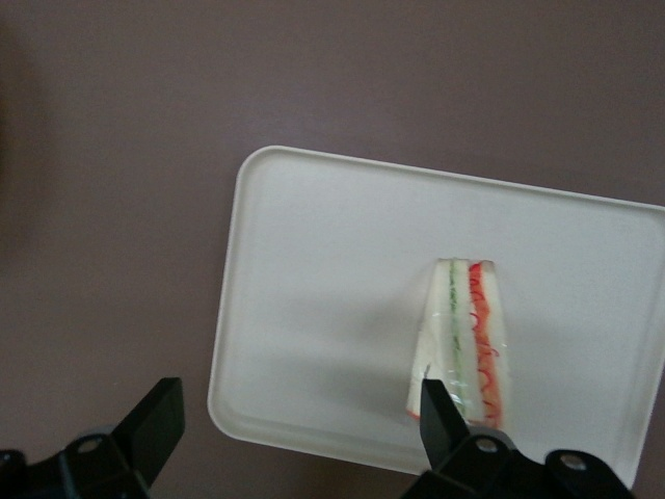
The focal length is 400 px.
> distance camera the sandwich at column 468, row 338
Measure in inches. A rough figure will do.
11 in
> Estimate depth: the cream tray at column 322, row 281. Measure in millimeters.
356 mm
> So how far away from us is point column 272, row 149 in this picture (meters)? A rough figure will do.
0.35 m
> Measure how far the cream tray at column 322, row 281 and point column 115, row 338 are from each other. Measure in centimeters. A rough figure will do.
21 cm
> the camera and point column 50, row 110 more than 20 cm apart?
yes
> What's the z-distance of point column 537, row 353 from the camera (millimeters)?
345 mm
